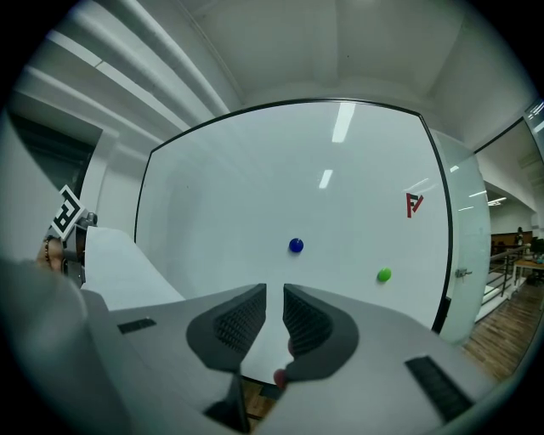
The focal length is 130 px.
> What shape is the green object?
Round
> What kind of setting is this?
It is an indoor room with white walls and a large whiteboard.
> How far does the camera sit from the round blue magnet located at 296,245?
Looks like 264 millimetres.
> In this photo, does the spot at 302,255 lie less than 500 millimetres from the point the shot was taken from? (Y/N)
Y
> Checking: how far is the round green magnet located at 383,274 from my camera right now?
It's 213 millimetres away.
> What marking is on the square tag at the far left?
A black and white blocky pattern
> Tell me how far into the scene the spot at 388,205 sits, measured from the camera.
The spot at 388,205 sits about 227 millimetres away.
